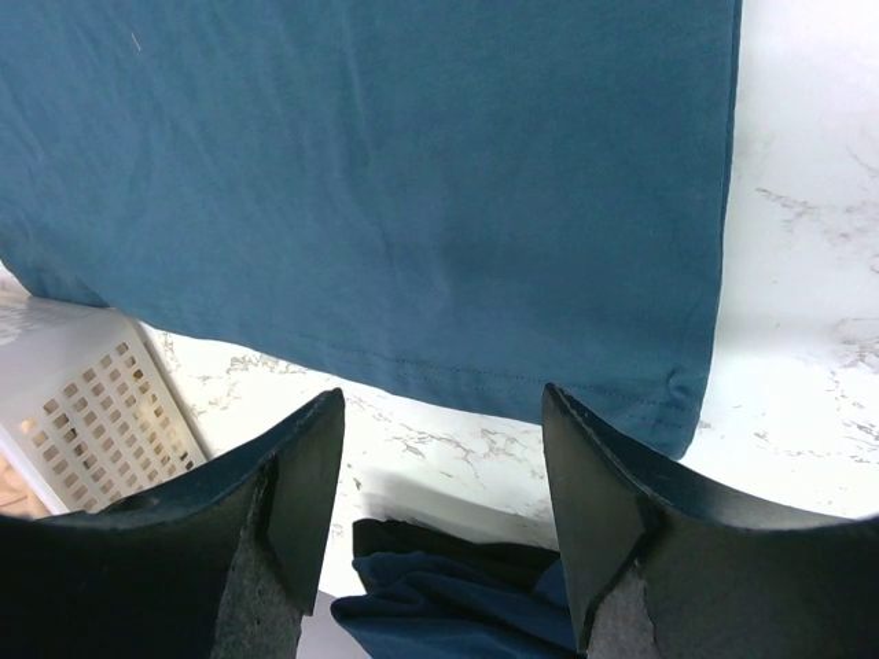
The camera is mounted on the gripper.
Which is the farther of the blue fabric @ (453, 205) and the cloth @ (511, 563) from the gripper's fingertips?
The cloth
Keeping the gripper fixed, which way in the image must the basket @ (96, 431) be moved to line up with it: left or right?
Right
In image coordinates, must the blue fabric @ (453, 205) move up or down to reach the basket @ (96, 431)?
Down
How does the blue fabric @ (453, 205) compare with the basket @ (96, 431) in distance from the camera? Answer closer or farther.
Closer
